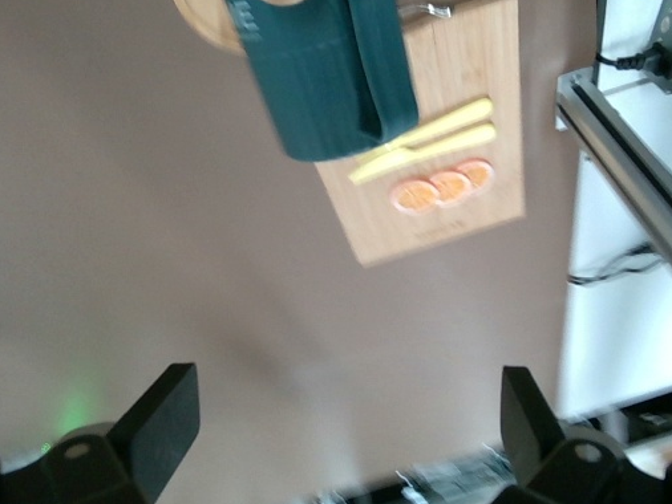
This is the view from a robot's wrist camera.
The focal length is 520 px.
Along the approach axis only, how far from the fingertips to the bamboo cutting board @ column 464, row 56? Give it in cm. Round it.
36 cm.
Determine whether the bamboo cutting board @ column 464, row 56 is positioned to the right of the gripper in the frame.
Yes.
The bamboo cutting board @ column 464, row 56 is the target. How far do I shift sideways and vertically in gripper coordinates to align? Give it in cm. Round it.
Right by 9 cm, up by 17 cm.
